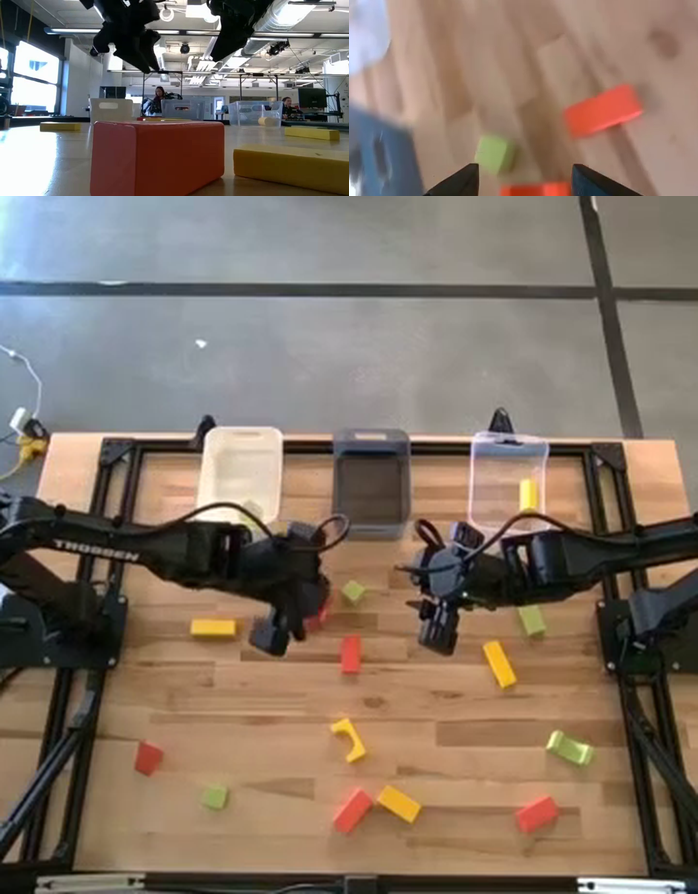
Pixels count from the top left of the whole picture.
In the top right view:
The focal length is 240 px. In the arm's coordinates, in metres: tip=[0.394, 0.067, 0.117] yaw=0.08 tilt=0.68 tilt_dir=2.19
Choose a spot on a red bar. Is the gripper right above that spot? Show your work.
Red bar: pixel (601, 111)
Going straight down, the gripper lands at: (571, 182)
Error right in the image ≈ 0.032 m
Error up in the image ≈ 0.062 m
Image right, in the arm's axes = (cos(yaw), sin(yaw)) = (cos(0.08), sin(0.08)) = (0.997, 0.080)
Image up, in the arm's axes = (-sin(yaw), cos(yaw)) = (-0.080, 0.997)
Move = error right × image right + error up × image up = 0.032 × (0.997, 0.080) + 0.062 × (-0.080, 0.997) = (0.027, 0.064) m
Goal = tip + move = (0.394, 0.067) + (0.027, 0.064) = (0.421, 0.131) m
Distance to move = √(0.027² + 0.064²) = 0.069 m
Lined up (within 0.02 m)? 0.069 ≥ 0.02, so no
